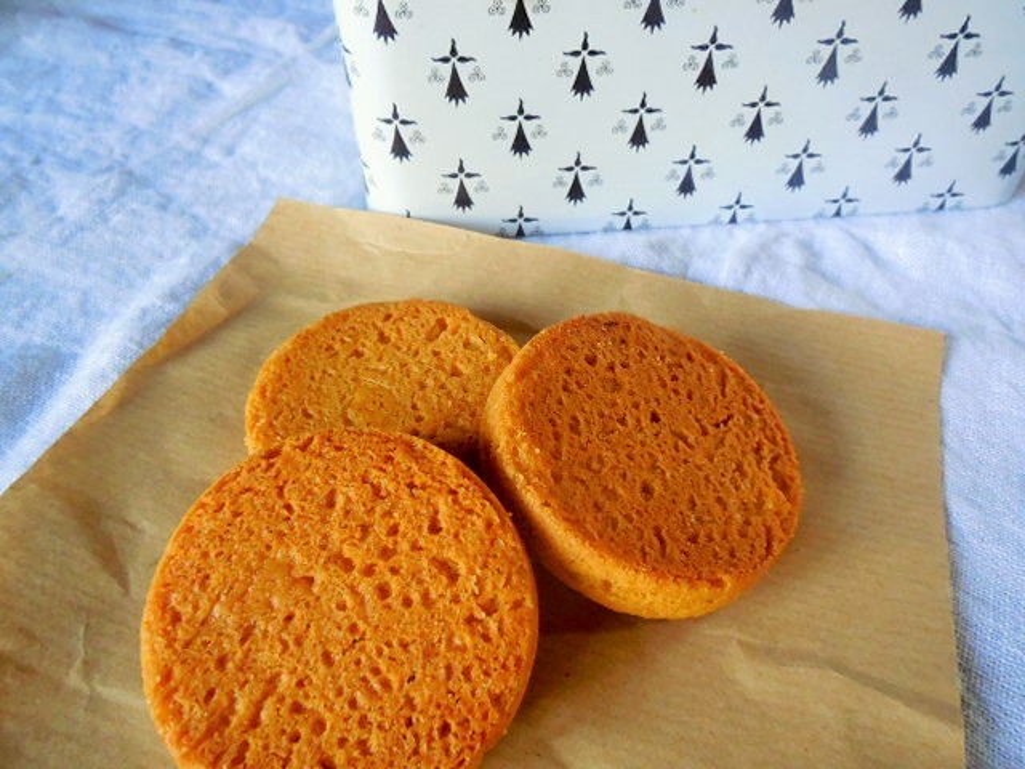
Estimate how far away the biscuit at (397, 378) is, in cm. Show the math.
Edge pixels: (258, 369), (499, 376)
Physical span ≈ 5.2 cm
Apparent span = √((499 − 258)² + (376 − 369)²) = 241 px
Focal length ≈ 740 px
Depth = focal length × physical span / apparent span = 740 × 5.2 / 241 = 16.0 cm
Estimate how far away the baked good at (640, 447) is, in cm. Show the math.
Edge pixels: (488, 466), (800, 466)
Physical span ≈ 6.1 cm
Apparent span = 800 − 488 = 312 px
Depth = focal length × physical span / apparent span = 740 × 6.1 / 312 = 14.5 cm
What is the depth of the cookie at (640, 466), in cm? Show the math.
Edge pixels: (488, 466), (800, 466)
Physical span ≈ 6.1 cm
Apparent span = 800 − 488 = 312 px
Depth = focal length × physical span / apparent span = 740 × 6.1 / 312 = 14.5 cm
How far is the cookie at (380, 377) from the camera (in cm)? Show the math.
Edge pixels: (256, 375), (498, 378)
Physical span ≈ 5.3 cm
Apparent span = √((498 − 256)² + (378 − 375)²) = 242 px
Depth = focal length × physical span / apparent span = 740 × 5.3 / 242 = 16.2 cm
